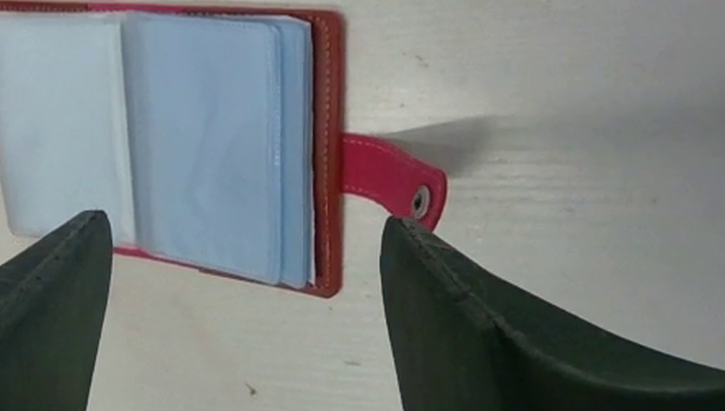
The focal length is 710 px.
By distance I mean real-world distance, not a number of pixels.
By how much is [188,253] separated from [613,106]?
0.527 ft

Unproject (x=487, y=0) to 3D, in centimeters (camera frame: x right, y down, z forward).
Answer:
(3.7, -6.1, 21.3)

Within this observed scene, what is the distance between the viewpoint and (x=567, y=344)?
0.08 m

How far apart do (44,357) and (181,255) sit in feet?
0.60

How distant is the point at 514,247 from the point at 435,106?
52mm

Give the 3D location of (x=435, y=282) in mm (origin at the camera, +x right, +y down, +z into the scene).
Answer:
(10, 11, 107)

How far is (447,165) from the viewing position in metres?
0.24

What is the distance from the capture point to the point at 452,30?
0.22 metres

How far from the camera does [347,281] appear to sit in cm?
26.4

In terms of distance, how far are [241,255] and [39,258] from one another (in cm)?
16.0

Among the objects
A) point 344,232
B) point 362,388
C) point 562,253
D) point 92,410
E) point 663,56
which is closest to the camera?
point 663,56

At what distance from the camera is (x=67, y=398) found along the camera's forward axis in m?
0.11

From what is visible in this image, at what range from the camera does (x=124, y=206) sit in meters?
0.28

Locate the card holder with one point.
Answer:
[207, 141]

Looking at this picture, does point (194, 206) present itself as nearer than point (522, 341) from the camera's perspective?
No

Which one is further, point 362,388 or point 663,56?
point 362,388

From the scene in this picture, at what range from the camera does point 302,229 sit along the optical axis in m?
0.25

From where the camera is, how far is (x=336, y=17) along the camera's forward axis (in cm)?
22.8
